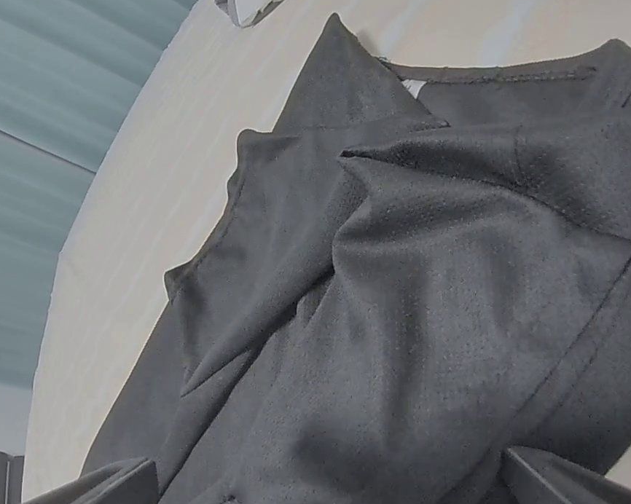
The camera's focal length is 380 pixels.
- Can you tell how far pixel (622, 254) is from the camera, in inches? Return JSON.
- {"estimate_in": 2.9}
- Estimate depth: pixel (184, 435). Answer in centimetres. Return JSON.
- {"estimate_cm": 19.1}
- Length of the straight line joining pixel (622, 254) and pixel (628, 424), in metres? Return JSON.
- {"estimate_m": 0.041}
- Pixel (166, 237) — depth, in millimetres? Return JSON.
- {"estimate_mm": 354}
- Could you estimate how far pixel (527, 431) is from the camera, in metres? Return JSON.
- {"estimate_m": 0.081}
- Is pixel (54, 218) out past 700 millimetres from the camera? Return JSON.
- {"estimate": true}
